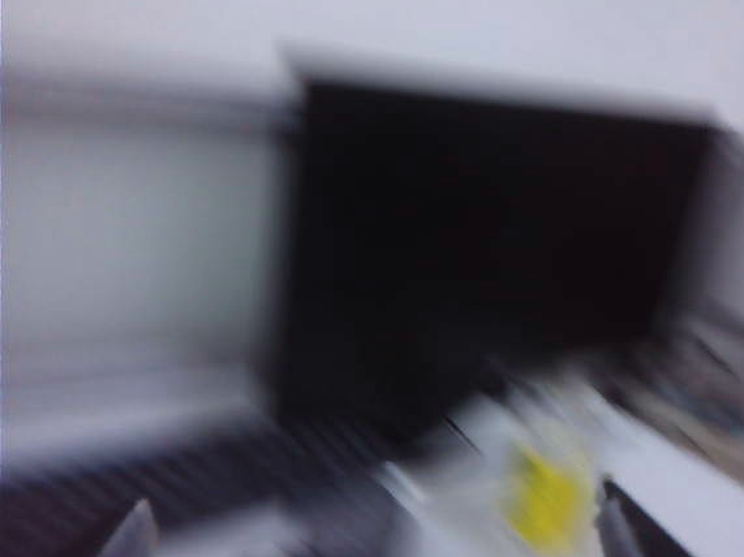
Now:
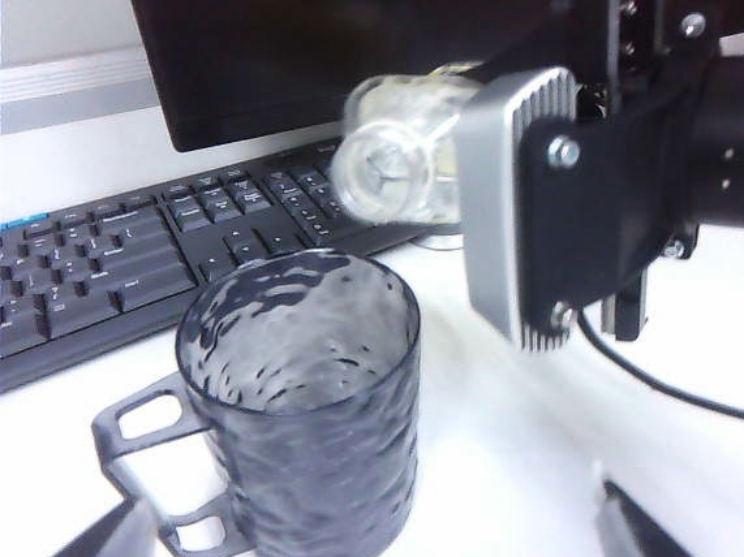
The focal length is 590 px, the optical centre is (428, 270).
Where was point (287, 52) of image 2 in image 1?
[326, 356]
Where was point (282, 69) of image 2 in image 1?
[320, 364]
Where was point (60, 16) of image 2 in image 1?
[187, 315]
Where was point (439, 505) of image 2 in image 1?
out of view
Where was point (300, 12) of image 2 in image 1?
[337, 337]
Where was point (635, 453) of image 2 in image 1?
out of view
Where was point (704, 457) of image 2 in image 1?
out of view
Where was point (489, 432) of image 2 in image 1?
out of view
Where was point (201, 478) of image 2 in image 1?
out of view
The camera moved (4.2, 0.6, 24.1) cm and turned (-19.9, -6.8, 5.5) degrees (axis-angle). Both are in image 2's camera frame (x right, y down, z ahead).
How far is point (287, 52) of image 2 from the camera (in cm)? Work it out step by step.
Same point in image 1: (326, 356)
Lens distortion: small
With the camera's turn undone = (326, 356) rotated by (19.9, 6.8, -5.5) degrees = (396, 155)
Shift in x = 396 − 287 = 109 px
Pixels from centre = 396 − 428 = -32 px
Depth = (focal length × move right − pixels from centre × move ahead) ÷ shift = (590 × 4.2 − (-32) × 24.1) ÷ 109 = (2478 − (-771.2)) ÷ 109 = 3249.2 ÷ 109 = 29.8 cm
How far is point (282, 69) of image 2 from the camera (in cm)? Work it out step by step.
Same point in image 1: (320, 364)
Lens distortion: small
With the camera's turn undone = (320, 364) rotated by (19.9, 6.8, -5.5) degrees = (391, 164)
Shift in x = 391 − 282 = 109 px
Pixels from centre = 391 − 428 = -37 px
Depth = (focal length × move right − pixels from centre × move ahead) ÷ shift = (590 × 4.2 − (-37) × 24.1) ÷ 109 = (2478 − (-891.7)) ÷ 109 = 3369.7 ÷ 109 = 30.9 cm
